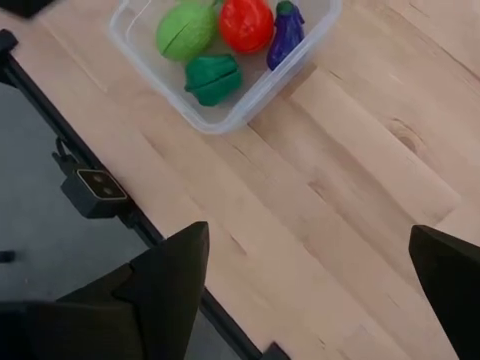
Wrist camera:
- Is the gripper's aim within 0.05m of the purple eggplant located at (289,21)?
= nope
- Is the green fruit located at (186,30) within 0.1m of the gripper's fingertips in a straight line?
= nope
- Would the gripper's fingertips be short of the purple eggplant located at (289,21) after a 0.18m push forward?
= yep
